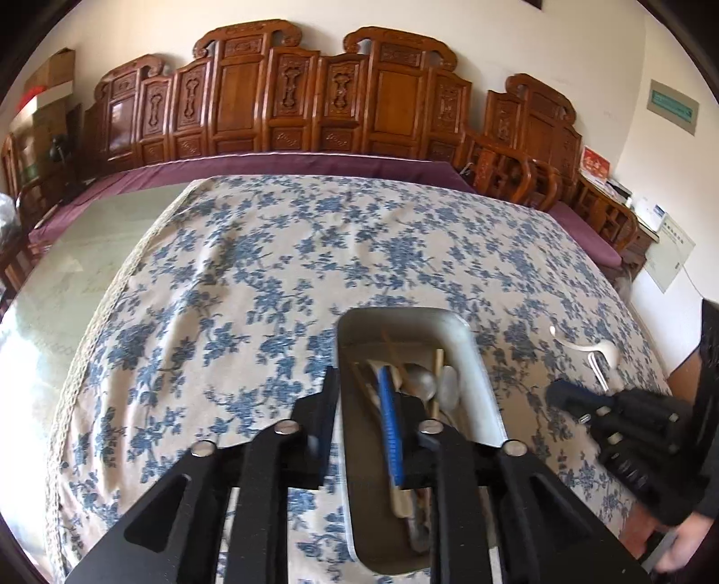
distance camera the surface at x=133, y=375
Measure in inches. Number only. 8.2
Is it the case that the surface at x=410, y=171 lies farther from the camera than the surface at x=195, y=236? yes
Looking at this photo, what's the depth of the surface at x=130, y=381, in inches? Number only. 8.0
